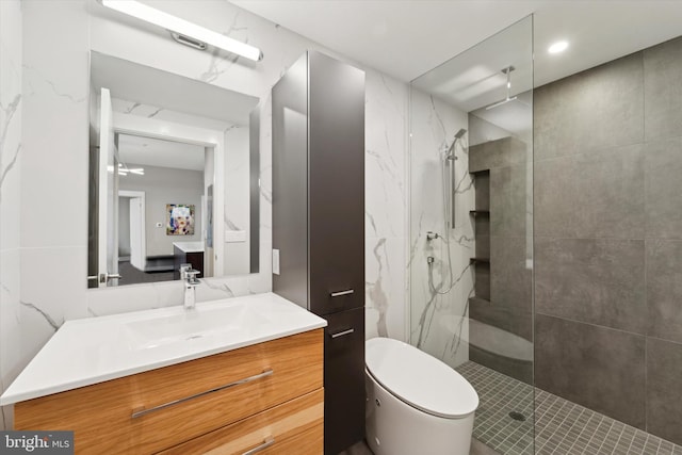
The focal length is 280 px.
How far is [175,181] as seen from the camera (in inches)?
54.6

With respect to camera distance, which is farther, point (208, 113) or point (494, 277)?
point (494, 277)

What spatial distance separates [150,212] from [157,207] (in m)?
0.04

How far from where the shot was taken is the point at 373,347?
73.5 inches

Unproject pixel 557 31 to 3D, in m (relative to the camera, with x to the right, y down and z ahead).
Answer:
(1.29, -1.17, 1.67)

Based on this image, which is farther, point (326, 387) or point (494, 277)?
point (494, 277)

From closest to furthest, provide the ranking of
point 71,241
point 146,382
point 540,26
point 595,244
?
point 146,382 < point 71,241 < point 540,26 < point 595,244

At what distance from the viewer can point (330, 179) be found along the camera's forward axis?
4.47ft

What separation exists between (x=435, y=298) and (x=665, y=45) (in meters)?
2.11

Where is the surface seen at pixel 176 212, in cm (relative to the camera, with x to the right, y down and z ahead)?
(-82, -7, 140)

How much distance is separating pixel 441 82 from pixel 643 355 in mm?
2208

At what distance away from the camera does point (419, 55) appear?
75.3 inches

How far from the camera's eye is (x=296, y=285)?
1379mm

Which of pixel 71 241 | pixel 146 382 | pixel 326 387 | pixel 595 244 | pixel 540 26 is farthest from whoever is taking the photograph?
pixel 595 244

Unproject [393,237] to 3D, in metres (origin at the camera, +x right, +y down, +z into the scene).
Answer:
(0.40, 0.07, 2.14)

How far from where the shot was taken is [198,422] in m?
0.85

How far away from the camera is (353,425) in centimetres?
145

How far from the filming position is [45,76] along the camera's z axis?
107 centimetres

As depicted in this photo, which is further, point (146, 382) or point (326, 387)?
point (326, 387)

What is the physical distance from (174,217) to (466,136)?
187cm

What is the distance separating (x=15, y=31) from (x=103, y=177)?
0.53 meters

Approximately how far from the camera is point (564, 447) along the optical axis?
1646 millimetres

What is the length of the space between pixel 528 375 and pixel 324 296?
1.24 m
